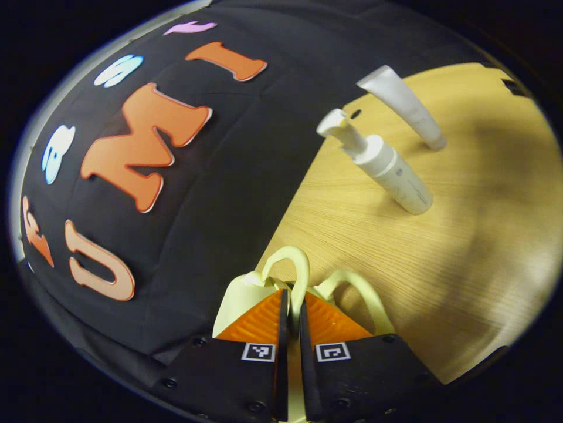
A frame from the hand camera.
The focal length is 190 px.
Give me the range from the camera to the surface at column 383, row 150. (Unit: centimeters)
~16.7 centimeters
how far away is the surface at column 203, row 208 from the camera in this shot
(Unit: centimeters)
~60.2 centimeters
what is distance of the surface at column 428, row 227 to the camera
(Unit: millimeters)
~205 millimeters
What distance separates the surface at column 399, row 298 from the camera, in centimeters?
~19.1 centimeters
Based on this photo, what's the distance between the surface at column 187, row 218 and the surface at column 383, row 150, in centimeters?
~60.4 centimeters
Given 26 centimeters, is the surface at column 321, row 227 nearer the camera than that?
no
